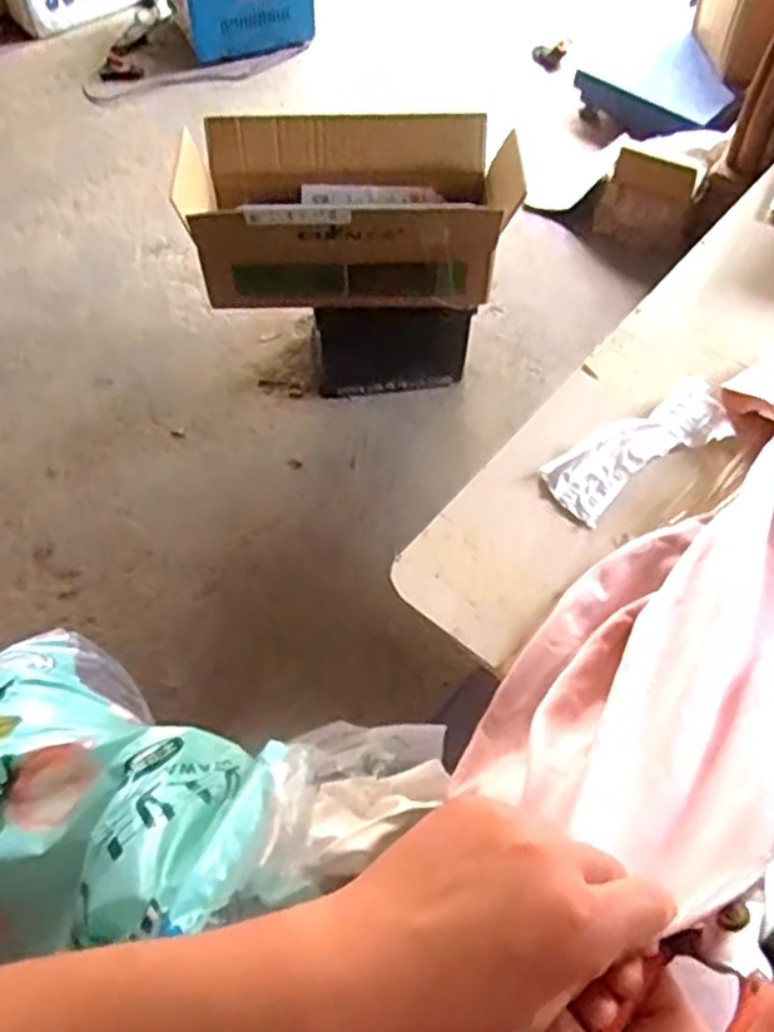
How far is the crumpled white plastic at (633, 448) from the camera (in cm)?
64.5
